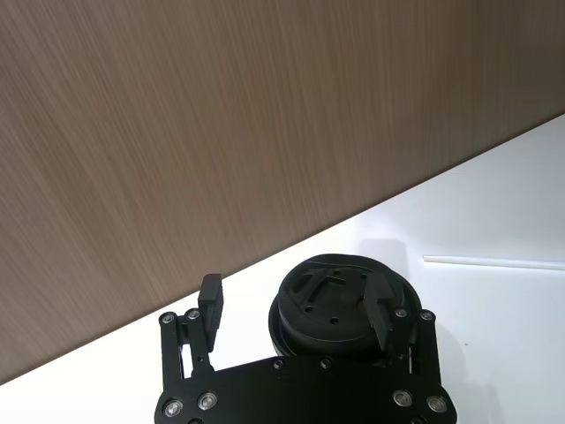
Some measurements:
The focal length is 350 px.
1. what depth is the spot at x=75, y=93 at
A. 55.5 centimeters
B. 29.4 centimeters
B. 29.4 centimeters
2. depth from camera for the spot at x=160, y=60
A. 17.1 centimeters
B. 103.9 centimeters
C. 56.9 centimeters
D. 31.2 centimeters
D. 31.2 centimeters
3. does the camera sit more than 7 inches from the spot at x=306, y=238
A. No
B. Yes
B. Yes
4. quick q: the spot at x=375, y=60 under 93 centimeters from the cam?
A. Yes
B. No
A. Yes
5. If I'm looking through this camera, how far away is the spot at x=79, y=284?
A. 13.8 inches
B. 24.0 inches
A. 13.8 inches
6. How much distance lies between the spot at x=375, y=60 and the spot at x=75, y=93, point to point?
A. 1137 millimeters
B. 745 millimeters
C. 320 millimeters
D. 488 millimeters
C. 320 millimeters
